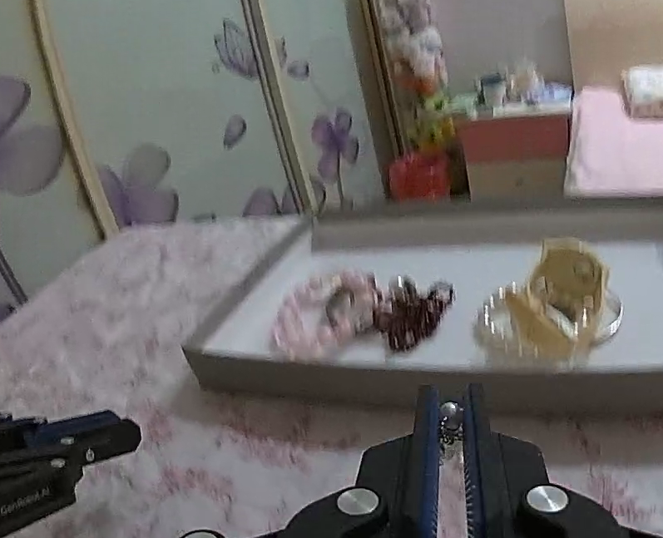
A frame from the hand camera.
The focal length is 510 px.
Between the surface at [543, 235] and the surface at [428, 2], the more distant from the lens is the surface at [428, 2].
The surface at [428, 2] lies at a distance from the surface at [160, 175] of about 136 cm.
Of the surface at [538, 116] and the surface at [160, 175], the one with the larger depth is the surface at [538, 116].
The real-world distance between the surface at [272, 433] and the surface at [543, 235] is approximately 26 cm.
